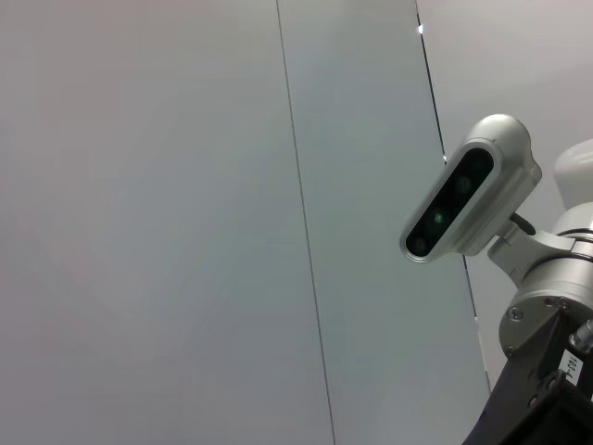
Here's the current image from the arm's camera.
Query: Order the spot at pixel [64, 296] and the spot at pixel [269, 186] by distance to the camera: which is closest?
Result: Going with the spot at pixel [64, 296].
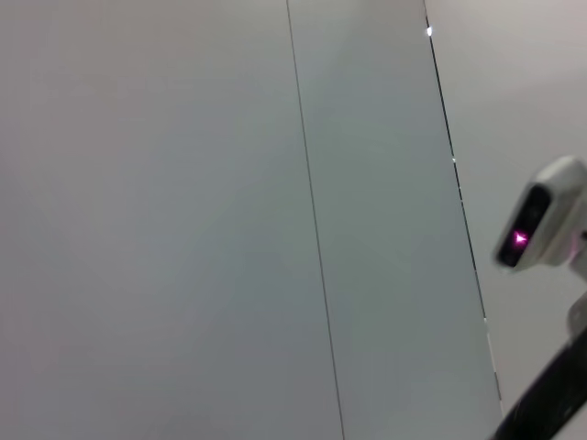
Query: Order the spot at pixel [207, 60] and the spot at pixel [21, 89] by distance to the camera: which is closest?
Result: Going with the spot at pixel [21, 89].
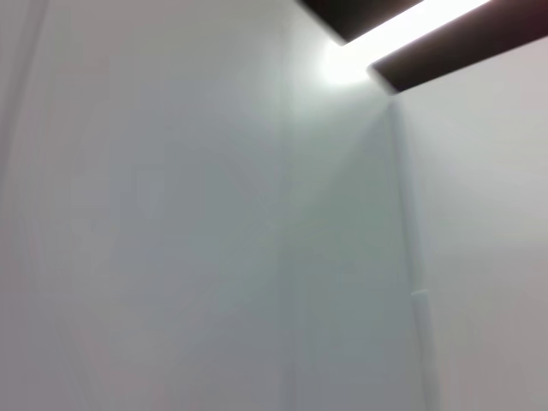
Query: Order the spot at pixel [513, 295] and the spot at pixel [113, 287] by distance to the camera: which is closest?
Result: Going with the spot at pixel [113, 287].
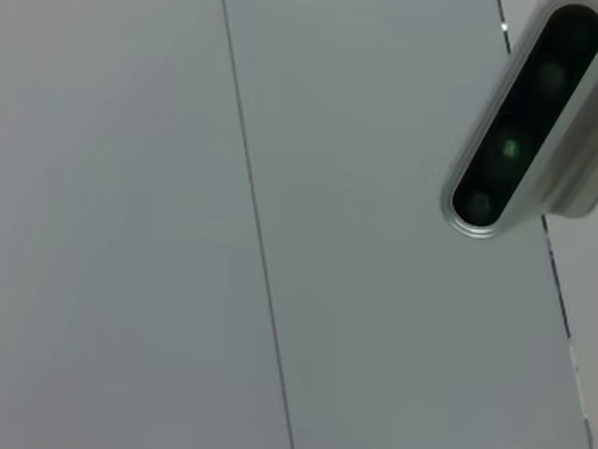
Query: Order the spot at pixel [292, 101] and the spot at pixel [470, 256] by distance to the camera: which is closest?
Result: Going with the spot at pixel [292, 101].
